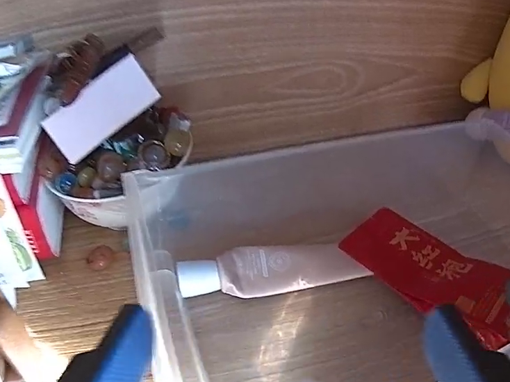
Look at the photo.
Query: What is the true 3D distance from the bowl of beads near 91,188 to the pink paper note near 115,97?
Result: Estimated: 2.3in.
